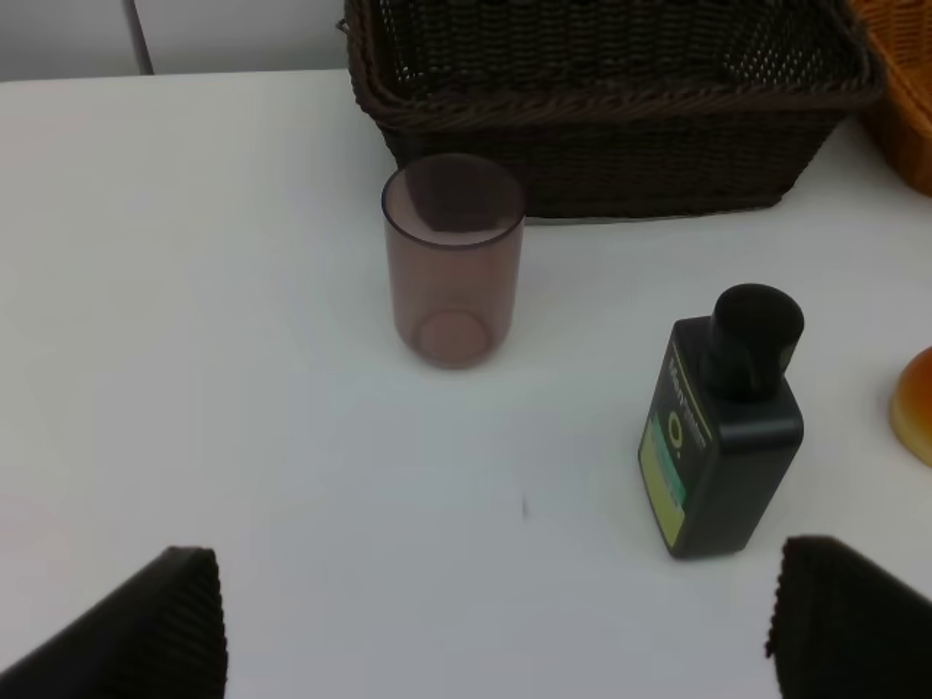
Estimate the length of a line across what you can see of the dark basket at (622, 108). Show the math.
True span ≈ 26.7 cm
Edge pixels: (363, 108), (859, 108)
Span in the image = 859 - 363 = 496 px
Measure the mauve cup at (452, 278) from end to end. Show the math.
True span ≈ 10.9 cm
Edge pixels: (452, 155), (452, 367)
Span in the image = 367 - 155 = 212 px
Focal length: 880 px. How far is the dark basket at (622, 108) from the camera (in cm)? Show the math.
Depth = focal length · true span / span in the image = 880 · 26.7 / 496 = 47.4 cm
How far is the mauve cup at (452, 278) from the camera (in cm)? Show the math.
Depth = focal length · true span / span in the image = 880 · 10.9 / 212 = 45.2 cm
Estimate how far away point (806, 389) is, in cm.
47.3
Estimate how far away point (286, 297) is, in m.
0.50
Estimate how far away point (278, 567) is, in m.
0.40
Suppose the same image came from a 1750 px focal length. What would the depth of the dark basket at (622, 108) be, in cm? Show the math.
Depth = focal length · true span / span in the image = 1750 · 26.7 / 496 = 94.2 cm
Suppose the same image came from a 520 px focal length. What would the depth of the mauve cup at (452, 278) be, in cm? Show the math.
Depth = focal length · true span / span in the image = 520 · 10.9 / 212 = 26.7 cm
